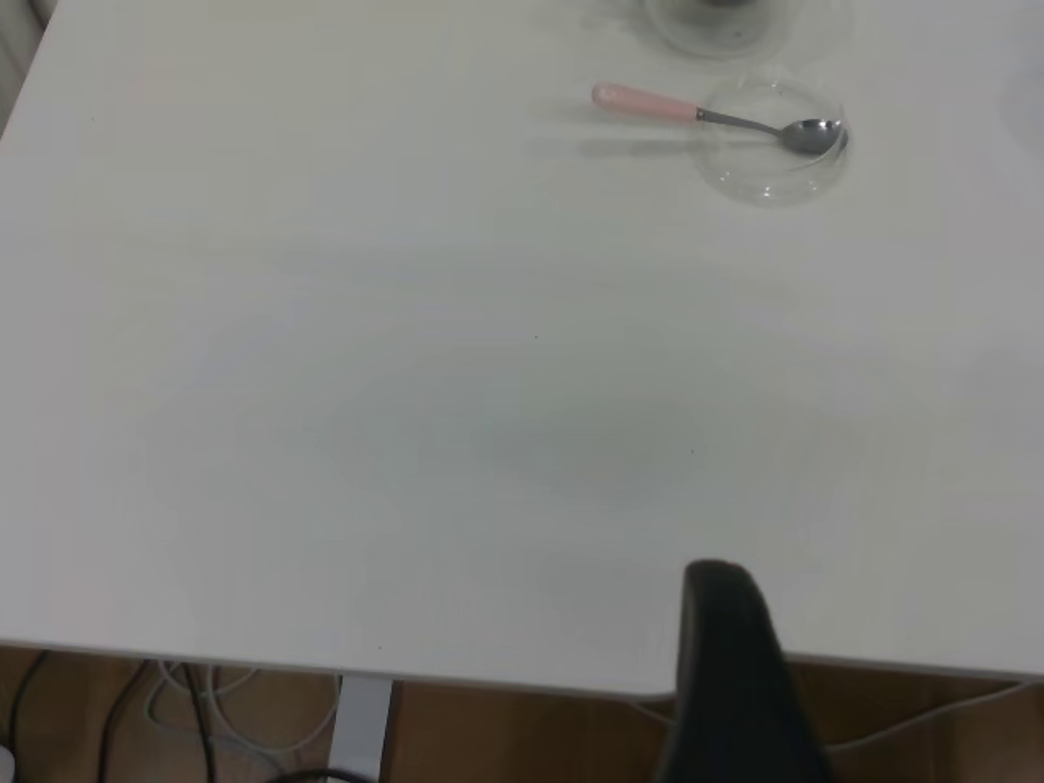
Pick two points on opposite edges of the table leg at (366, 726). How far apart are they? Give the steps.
Physical size ≈ 5.5 cm
Edge pixels: (337, 722), (384, 729)
Size in the image = √((384 − 337)² + (729 − 722)²) = 48 px
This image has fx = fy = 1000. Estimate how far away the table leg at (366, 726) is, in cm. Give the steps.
Distance = focal length × physical size / size in the image = 1000 × 5.5 / 48 = 114.6 cm
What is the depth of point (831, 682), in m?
1.156
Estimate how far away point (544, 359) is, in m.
0.509
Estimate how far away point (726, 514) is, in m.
0.471
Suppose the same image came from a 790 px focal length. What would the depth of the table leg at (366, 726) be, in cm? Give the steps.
Distance = focal length × physical size / size in the image = 790 × 5.5 / 48 = 90.5 cm
